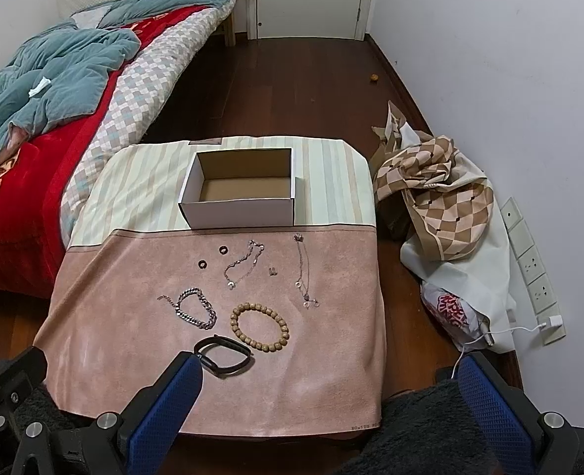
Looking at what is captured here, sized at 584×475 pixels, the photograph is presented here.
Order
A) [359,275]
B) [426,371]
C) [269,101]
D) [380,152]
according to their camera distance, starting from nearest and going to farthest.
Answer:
[359,275] → [426,371] → [380,152] → [269,101]

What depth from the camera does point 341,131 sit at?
1.373 m

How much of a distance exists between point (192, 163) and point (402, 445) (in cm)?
51.9

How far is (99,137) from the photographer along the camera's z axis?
64.6cm

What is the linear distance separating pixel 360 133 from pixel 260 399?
1.283 m

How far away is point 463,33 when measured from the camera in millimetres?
849

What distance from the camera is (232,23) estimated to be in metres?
1.878

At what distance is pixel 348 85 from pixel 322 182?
53.68 inches

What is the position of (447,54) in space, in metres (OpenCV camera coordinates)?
(0.619, -0.801, 1.005)

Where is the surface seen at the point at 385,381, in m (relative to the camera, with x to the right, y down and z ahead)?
(0.258, 0.404, 0.762)

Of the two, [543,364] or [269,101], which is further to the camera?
[269,101]

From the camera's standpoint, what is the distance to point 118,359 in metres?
0.383

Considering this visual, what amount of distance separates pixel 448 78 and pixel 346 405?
1.267 metres

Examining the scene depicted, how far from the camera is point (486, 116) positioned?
82.4 cm

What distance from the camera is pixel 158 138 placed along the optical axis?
1.363 metres

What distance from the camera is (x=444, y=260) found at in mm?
796

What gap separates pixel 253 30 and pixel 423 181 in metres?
2.062

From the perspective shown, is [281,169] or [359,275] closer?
[359,275]

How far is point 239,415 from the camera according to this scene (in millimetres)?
346

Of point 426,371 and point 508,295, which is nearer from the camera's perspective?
point 508,295

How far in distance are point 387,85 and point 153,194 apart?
5.397 feet

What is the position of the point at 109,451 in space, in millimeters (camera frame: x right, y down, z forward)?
(-47, 50, 51)

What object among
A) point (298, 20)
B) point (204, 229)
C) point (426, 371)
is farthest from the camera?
point (298, 20)
